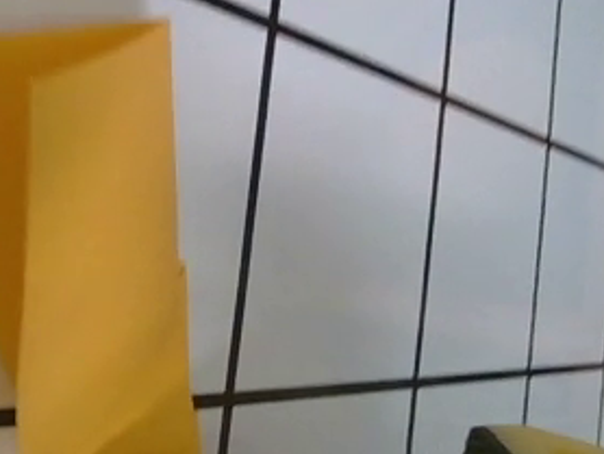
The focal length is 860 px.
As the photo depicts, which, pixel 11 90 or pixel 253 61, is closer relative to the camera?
pixel 11 90

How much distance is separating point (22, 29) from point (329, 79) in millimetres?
109

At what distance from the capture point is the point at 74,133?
167 millimetres

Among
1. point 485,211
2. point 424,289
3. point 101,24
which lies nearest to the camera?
point 101,24

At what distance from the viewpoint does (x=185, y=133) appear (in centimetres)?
20.7

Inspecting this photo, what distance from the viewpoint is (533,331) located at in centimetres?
39.1

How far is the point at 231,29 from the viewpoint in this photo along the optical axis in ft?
0.712

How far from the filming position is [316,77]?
0.813 feet

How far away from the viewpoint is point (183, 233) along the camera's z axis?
209mm

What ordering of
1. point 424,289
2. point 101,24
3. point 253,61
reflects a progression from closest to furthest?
1. point 101,24
2. point 253,61
3. point 424,289

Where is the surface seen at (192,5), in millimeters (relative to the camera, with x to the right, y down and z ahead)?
(-27, -54, 204)

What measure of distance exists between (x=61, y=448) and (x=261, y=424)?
0.254 feet

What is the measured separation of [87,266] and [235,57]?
72 millimetres

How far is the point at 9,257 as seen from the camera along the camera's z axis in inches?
6.36

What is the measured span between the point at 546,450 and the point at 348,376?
18.8 centimetres

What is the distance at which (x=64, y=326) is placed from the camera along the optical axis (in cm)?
17.3

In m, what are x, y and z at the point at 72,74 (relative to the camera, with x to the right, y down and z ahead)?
(-0.045, -0.030, 0.164)

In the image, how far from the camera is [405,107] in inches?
11.43

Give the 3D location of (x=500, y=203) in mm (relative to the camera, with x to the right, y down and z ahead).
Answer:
(78, -10, 356)

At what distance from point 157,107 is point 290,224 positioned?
6.3cm

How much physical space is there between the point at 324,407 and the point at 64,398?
0.108 meters

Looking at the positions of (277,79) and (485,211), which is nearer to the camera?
(277,79)
